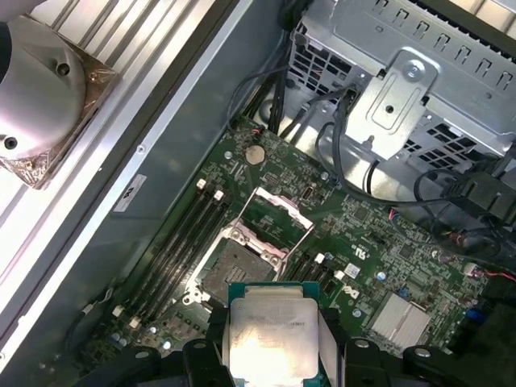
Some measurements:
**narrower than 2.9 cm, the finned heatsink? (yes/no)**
No

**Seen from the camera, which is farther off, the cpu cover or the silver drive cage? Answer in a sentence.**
My answer is the cpu cover.

